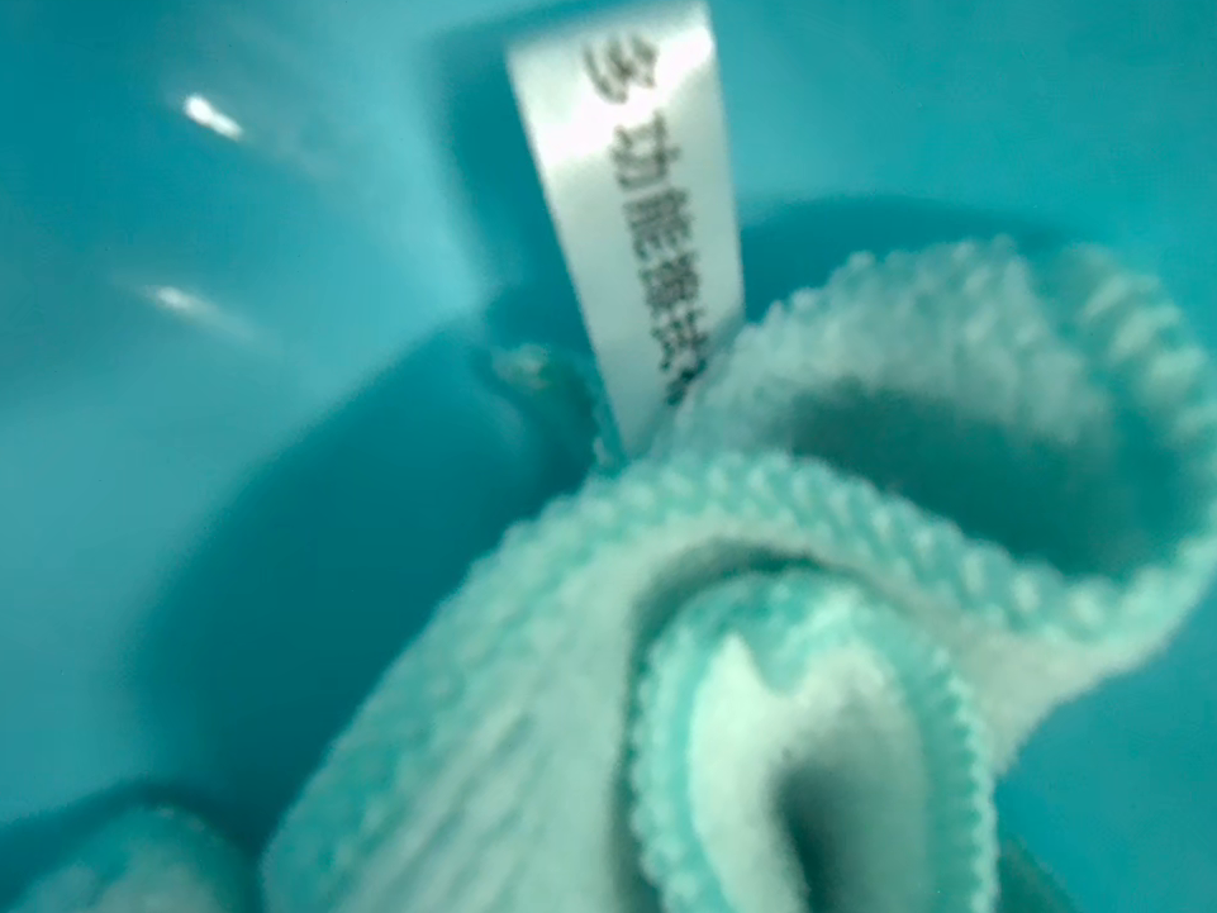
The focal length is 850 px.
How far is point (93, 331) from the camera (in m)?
0.06
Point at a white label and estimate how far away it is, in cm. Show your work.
Position in the image: (619, 93)
Opposite edges: (563, 249), (733, 199)
Size in pixels = sqrt((733 - 563)^2 + (249 - 199)^2) = 177 px
Actual size: about 1.3 cm
Distance = focal length * actual size / size in pixels = 850 * 1.3 / 177 = 6.2 cm
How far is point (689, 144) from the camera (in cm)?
6.2
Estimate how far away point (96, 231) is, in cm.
5.9
